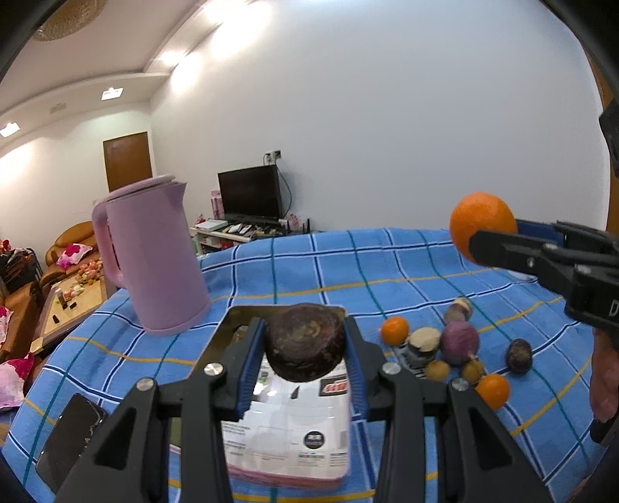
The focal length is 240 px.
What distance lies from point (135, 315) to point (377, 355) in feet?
1.388

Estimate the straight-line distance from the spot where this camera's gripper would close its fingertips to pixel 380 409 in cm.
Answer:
7.2

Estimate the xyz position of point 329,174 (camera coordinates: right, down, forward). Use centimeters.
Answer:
(18.6, -64.3, 159.4)

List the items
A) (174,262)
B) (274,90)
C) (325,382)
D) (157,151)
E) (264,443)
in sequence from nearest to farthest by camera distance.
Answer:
(264,443) → (325,382) → (174,262) → (274,90) → (157,151)

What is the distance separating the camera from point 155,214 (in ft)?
0.868

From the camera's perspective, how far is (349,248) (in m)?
0.446

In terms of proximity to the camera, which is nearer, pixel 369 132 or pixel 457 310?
pixel 457 310

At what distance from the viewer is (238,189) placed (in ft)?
6.562

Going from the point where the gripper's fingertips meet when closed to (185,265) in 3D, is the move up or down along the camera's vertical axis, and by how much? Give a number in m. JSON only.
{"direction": "up", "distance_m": 0.033}

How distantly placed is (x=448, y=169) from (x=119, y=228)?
4.846ft

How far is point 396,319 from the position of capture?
0.264 metres

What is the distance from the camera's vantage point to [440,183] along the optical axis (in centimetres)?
116.9

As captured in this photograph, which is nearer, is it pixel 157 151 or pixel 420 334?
pixel 420 334

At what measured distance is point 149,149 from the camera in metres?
3.249

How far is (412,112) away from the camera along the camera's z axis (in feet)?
3.560

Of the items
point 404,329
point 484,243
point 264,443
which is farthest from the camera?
point 404,329

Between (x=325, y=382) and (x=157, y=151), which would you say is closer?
(x=325, y=382)

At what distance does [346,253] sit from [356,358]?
36.5cm

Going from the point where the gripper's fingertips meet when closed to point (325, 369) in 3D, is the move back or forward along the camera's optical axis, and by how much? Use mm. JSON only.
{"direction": "back", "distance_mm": 34}

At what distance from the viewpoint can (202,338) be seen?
0.998 feet

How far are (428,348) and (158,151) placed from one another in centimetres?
438.3

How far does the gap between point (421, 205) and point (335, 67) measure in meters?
1.125

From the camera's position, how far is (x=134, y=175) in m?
3.158

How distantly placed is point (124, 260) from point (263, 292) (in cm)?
23.8

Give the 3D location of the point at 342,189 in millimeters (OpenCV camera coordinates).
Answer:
(277, -527, 1577)

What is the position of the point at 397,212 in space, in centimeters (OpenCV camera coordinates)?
(60.3, -33.6, 141.0)

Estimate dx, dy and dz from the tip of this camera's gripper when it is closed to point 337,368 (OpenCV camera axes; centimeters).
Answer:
(3.7, 7.8, 10.7)
